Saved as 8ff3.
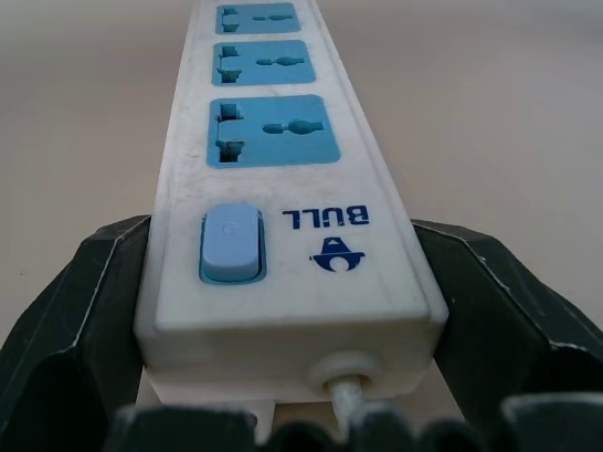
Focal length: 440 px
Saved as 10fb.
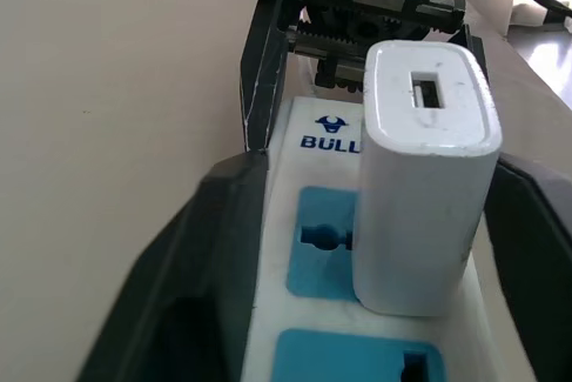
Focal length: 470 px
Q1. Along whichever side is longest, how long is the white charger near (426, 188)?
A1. Around 6.0 cm.

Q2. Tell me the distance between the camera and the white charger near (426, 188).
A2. Around 7.9 cm.

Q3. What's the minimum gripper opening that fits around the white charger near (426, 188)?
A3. Around 2.3 cm.

